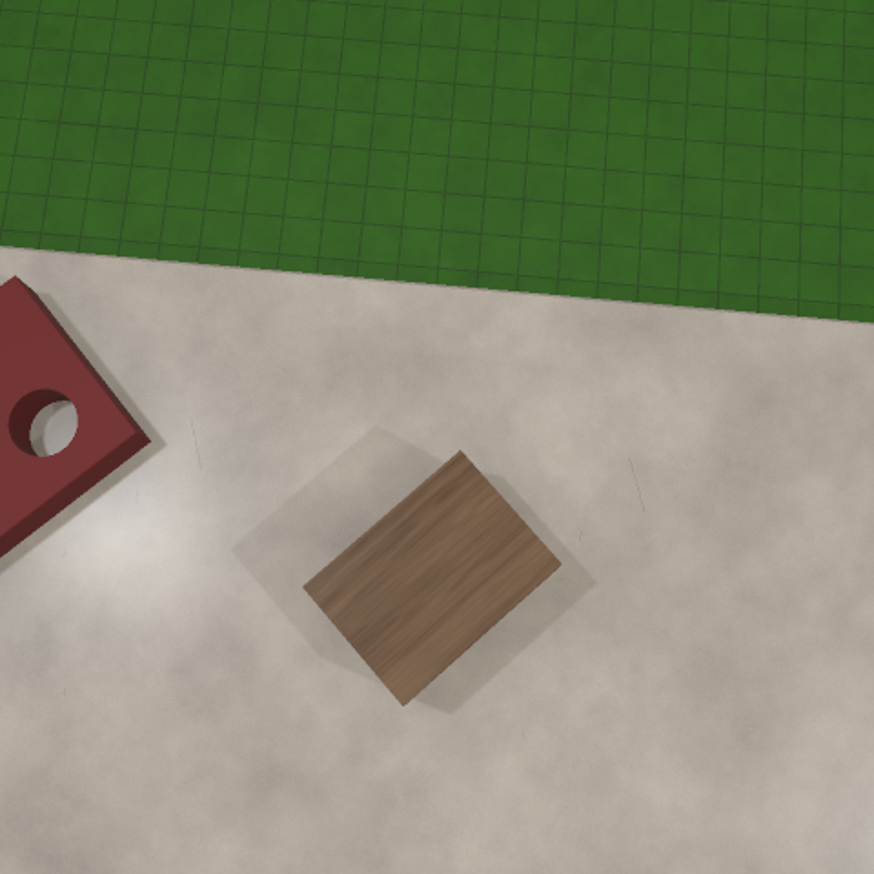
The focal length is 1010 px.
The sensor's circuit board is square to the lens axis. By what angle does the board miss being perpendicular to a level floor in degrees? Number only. 80
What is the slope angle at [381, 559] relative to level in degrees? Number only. 0
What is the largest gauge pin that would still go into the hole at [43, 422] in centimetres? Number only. 3.4
